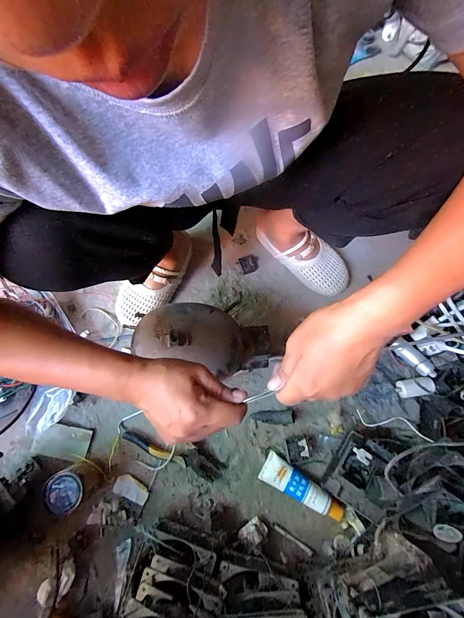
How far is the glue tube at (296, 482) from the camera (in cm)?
51.3
